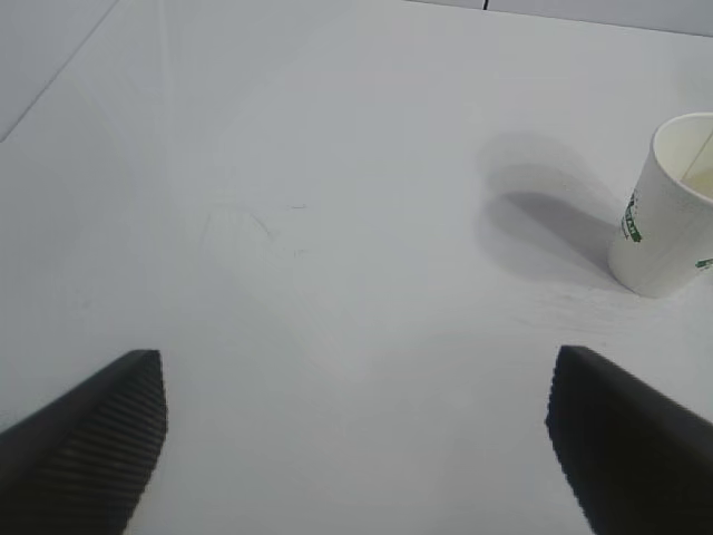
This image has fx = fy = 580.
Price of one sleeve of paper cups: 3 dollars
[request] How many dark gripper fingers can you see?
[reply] Two fingers.
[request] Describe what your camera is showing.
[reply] A white paper cup with green markings stands on a mostly empty pale grey surface at the right, with two dark gripper fingers at the lower edges.
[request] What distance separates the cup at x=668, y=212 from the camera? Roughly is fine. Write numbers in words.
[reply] Thirty-six centimetres.
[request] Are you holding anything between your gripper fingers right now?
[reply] No, there is nothing between my gripper fingers.
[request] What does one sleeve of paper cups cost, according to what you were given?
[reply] 3 dollars.
